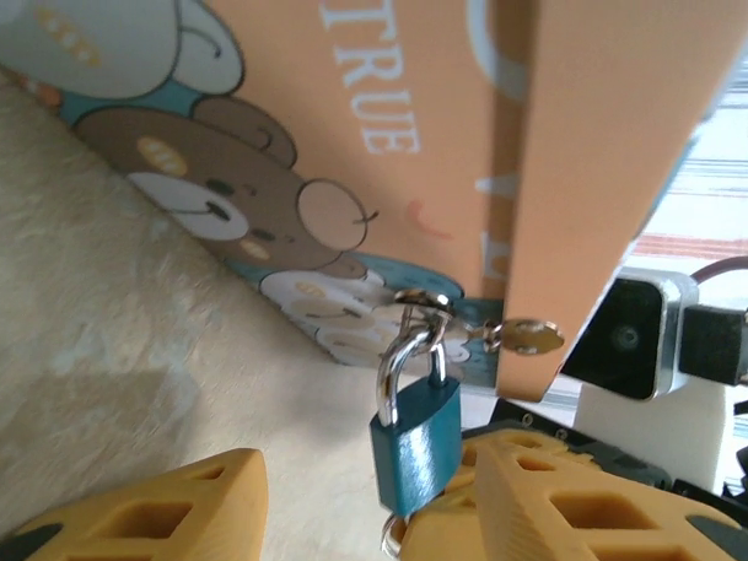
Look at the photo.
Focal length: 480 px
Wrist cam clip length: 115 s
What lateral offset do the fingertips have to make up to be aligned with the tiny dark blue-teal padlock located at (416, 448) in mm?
9 millimeters right.
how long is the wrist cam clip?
115 s
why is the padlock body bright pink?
It isn't pink, the padlock body is dark blue-teal.
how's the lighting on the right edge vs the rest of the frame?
Right edge is brighter and washed out
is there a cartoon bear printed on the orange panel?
Yes, a brown cartoon bear is printed on it.
